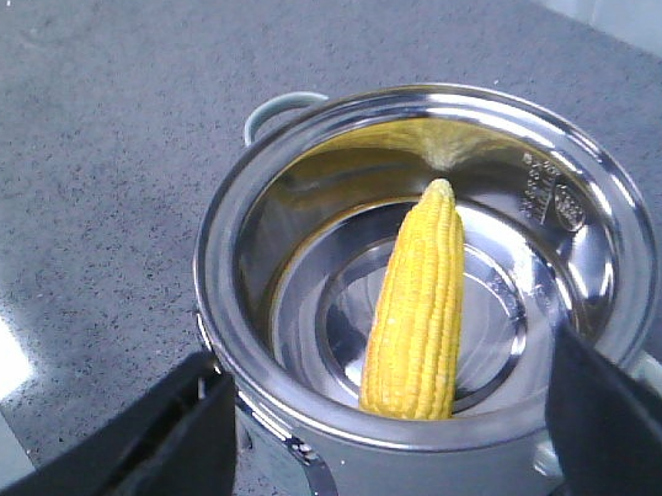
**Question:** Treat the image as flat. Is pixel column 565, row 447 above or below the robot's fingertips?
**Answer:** below

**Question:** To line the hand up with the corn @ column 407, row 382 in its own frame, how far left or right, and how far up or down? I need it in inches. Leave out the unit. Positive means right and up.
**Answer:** (0.5, -4.4)

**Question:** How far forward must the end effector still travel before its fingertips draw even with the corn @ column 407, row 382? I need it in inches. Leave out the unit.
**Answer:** 6.5

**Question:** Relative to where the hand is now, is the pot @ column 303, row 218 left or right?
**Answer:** left

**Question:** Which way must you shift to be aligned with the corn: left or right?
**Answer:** right

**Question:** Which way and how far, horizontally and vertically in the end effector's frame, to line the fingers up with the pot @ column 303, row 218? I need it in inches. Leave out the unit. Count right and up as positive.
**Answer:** (-2.1, -2.6)

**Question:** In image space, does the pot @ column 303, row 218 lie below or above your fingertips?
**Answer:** above

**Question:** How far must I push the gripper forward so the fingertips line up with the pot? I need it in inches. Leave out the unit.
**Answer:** 11.1

